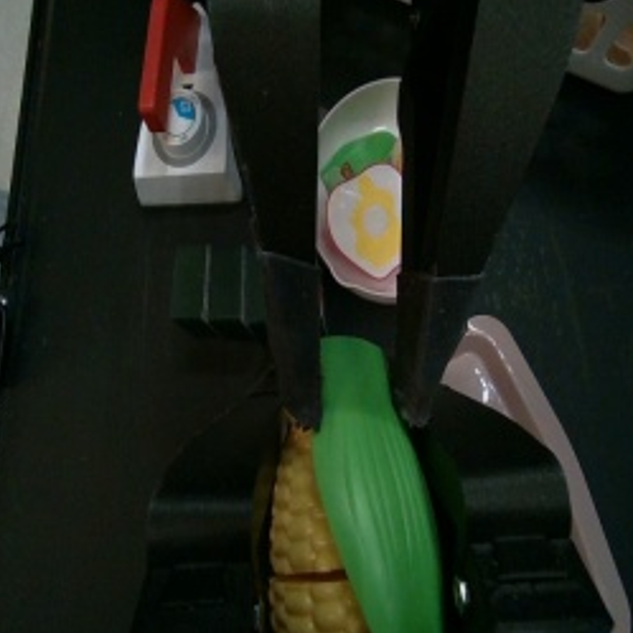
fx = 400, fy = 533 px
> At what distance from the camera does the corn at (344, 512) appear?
7.5 centimetres
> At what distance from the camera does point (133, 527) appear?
25.2 centimetres
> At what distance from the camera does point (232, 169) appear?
29.4 centimetres
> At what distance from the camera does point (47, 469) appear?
27.0 centimetres
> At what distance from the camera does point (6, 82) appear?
38.1 centimetres
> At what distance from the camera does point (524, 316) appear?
25.7 centimetres
